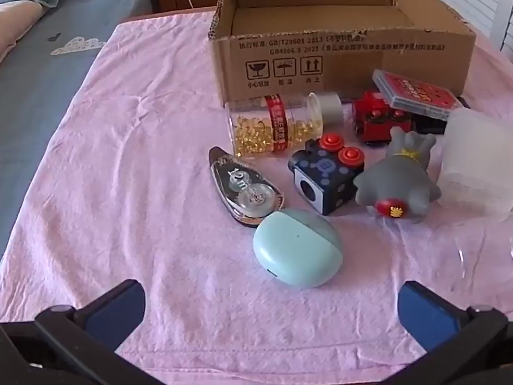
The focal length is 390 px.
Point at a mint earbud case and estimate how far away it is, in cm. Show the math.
Pixel: (297, 248)
Edge pixels: (264, 218), (333, 276)
Apparent size = sqrt((333 - 264)^2 + (276 - 218)^2) = 90 px
Actual size: about 5.9 cm
Depth = focal length * actual size / apparent size = 390 * 5.9 / 90 = 25.6 cm
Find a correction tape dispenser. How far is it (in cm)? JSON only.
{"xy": [245, 187], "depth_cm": 28.6}
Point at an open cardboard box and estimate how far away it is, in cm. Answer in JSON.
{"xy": [339, 71], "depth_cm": 34.1}
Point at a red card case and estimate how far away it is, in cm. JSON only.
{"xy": [417, 91], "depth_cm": 32.1}
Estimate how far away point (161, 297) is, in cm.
23.8
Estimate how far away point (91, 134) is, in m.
0.36
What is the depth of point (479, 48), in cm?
44.9
